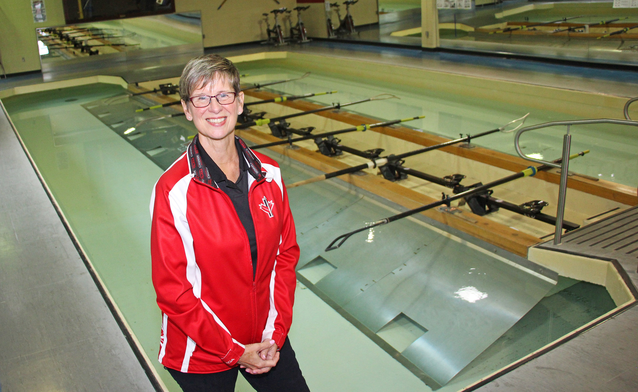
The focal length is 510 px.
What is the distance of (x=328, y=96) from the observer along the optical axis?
24.7 ft

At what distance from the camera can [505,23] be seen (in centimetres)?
789

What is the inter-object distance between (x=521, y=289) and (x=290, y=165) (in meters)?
2.46

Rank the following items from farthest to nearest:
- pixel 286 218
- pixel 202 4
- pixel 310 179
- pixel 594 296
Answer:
1. pixel 202 4
2. pixel 310 179
3. pixel 594 296
4. pixel 286 218

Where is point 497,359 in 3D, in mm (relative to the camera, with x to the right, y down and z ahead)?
(757, 695, 2168)

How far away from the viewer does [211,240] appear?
49.5 inches

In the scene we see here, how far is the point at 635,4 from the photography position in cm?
597

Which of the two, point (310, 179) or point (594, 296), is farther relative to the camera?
point (310, 179)

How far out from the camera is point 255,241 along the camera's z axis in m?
1.33

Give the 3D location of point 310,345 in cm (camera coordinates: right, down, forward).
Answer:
(-4, 69, 236)

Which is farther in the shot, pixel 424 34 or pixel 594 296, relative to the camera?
pixel 424 34

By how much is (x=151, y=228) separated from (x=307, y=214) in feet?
7.87

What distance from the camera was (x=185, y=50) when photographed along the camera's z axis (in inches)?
472

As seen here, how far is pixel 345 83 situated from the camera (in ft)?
27.6

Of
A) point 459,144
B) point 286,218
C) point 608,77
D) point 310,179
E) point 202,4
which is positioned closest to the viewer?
point 286,218

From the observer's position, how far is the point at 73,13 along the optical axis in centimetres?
1023

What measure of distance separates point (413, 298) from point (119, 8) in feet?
33.9

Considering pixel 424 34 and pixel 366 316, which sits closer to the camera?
pixel 366 316

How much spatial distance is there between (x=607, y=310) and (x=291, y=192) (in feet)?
7.50

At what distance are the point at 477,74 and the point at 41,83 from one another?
292 inches

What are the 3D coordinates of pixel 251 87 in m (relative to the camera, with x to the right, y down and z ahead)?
(-0.96, -1.55, 7.32)

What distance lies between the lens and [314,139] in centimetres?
514

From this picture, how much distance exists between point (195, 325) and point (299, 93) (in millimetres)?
6787
